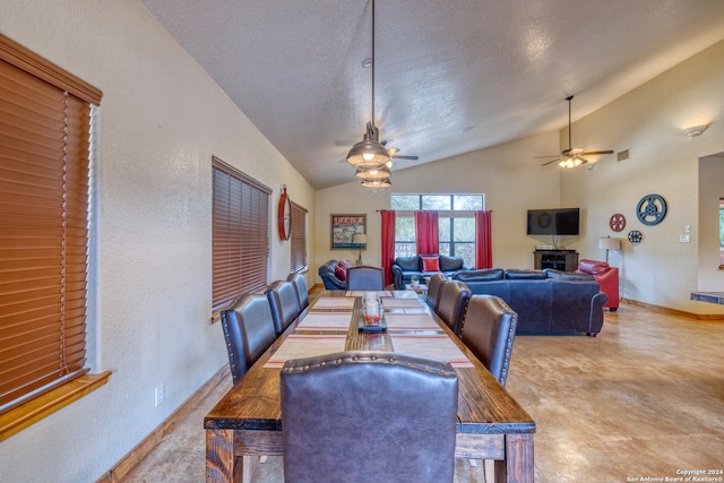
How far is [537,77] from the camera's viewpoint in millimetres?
4242

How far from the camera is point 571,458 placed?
1841 mm

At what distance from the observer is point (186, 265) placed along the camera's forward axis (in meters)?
2.27

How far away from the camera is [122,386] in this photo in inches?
66.4

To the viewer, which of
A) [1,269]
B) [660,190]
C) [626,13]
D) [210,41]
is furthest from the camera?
[660,190]

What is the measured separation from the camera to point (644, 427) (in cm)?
214

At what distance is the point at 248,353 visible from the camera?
1480 mm

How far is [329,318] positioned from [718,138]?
6212 millimetres

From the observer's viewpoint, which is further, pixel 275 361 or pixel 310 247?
pixel 310 247

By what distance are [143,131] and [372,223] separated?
258 inches

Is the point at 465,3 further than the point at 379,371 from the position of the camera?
Yes

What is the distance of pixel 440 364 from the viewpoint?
2.46ft

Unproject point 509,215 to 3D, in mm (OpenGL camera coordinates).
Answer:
(3731, 658, -8148)

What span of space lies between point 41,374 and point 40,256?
1.58 ft

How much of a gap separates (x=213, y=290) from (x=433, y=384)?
2432mm

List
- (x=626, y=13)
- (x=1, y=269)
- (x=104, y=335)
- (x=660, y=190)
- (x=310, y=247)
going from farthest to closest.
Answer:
(x=310, y=247)
(x=660, y=190)
(x=626, y=13)
(x=104, y=335)
(x=1, y=269)

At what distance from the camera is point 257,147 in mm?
3666

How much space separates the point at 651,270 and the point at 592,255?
1.44 metres

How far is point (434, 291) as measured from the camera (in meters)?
2.62

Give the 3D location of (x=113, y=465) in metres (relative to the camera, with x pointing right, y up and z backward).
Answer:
(-1.23, -1.11, -1.60)

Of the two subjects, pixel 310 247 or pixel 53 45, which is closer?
pixel 53 45

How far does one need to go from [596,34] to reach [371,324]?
4.11m

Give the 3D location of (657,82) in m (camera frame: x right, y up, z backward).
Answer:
(5.02, 2.71, -5.47)
